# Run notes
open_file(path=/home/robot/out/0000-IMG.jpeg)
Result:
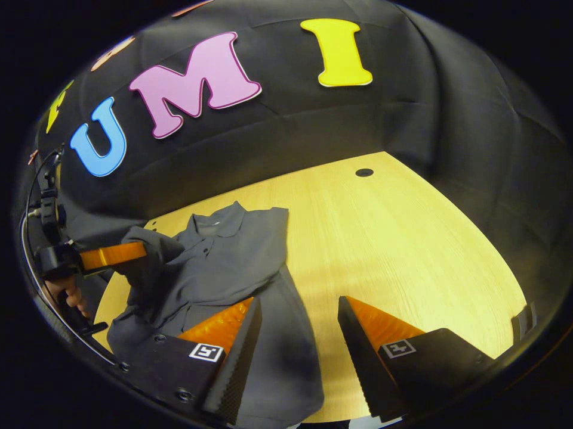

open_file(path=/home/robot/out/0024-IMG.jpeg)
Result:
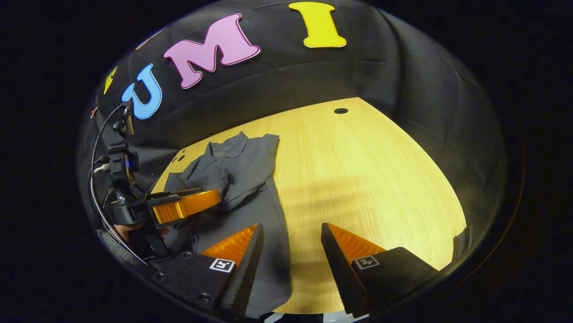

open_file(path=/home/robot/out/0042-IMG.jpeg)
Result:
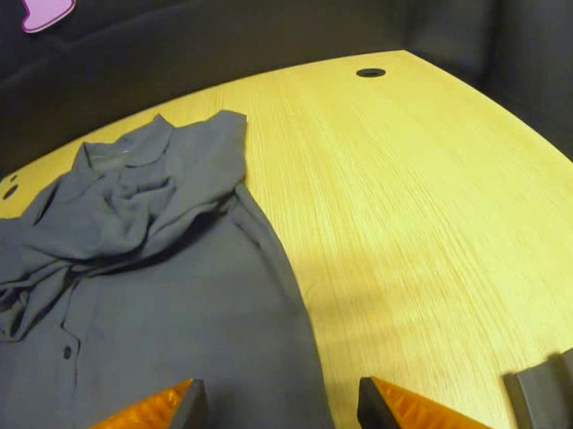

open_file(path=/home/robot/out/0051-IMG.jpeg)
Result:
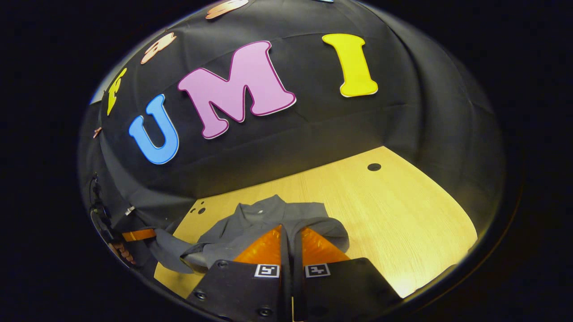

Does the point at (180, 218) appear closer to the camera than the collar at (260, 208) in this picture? No
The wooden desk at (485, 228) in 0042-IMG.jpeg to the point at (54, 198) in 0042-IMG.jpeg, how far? Roughly 644 millimetres
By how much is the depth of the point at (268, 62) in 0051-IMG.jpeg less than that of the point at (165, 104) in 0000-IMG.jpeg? 51 millimetres
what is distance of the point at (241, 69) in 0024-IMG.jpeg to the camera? Roughly 392 millimetres
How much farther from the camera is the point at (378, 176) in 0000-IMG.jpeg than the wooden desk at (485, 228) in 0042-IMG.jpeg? 212 millimetres
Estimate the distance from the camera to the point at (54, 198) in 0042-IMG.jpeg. Roughly 493 millimetres
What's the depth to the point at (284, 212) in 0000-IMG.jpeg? Roughly 449 millimetres
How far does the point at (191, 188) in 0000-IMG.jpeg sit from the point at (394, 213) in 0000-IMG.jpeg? Roughly 651 millimetres
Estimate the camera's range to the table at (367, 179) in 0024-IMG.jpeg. Roughly 243 millimetres
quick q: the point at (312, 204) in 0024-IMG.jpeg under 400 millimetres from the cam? Yes
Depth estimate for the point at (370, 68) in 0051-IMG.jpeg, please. Roughly 323 millimetres
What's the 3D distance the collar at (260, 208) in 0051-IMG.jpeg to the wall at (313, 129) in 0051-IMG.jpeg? Roughly 376 millimetres
